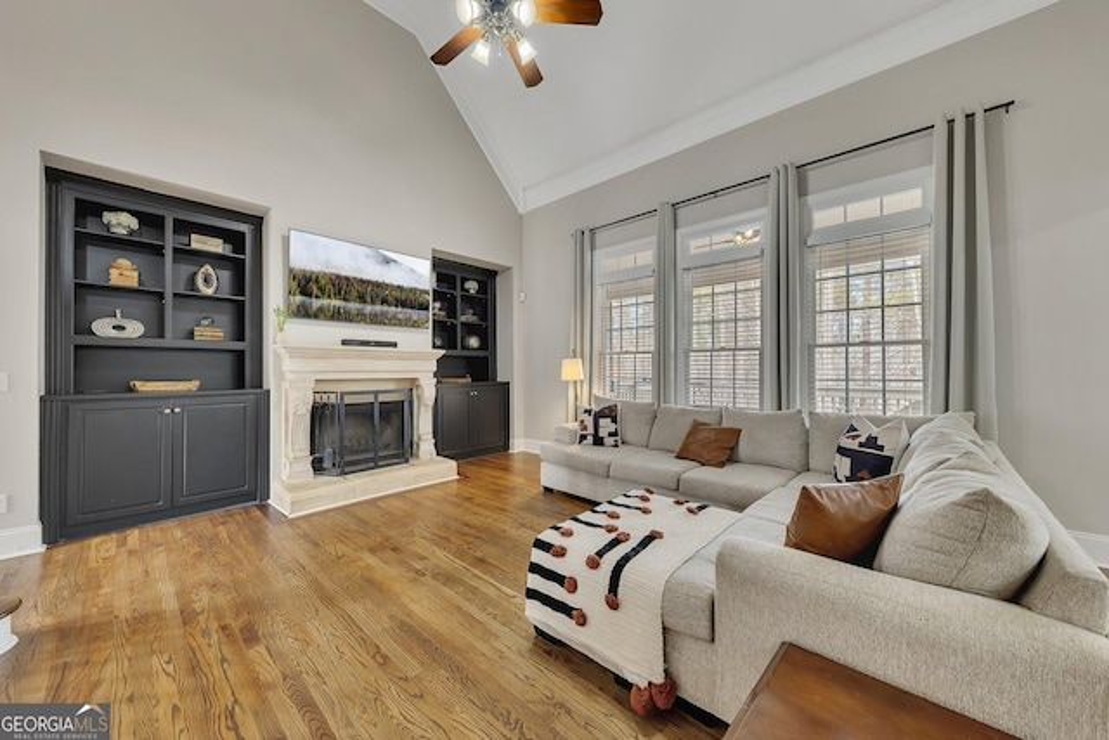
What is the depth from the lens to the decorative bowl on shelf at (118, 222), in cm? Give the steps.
Opposite edges: (101, 221), (138, 221)
Real size across the line of sight ≈ 30.9 cm
Size in pixels = 138 - 101 = 37 px
Focal length ≈ 430 px
Depth = focal length · real size / size in pixels = 430 · 30.9 / 37 = 359.1 cm
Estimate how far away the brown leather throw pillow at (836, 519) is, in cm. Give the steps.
Opposite edges: (791, 514), (894, 513)
Real size across the line of sight ≈ 33.5 cm
Size in pixels = √((894 - 791)² + (514 - 513)²) = 103 px
Depth = focal length · real size / size in pixels = 430 · 33.5 / 103 = 139.9 cm
